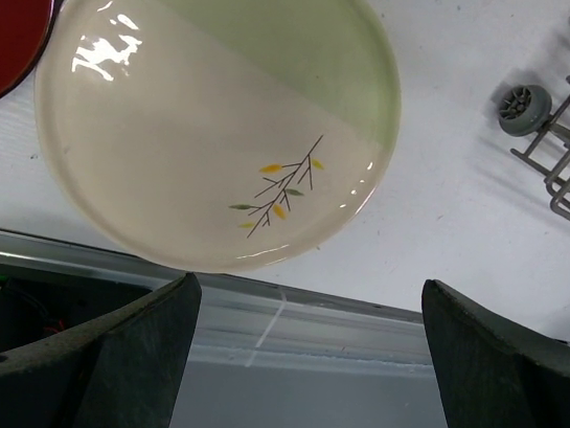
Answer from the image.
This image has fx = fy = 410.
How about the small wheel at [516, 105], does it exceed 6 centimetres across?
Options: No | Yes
No
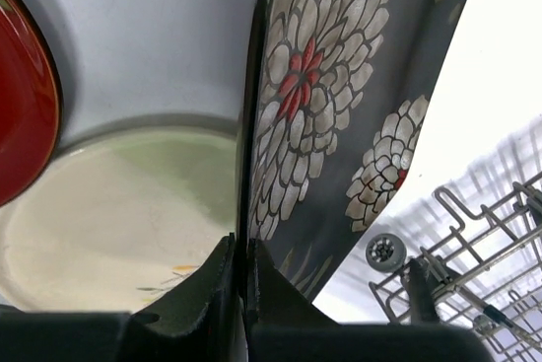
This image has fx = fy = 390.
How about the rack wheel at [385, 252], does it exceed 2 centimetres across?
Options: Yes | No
Yes
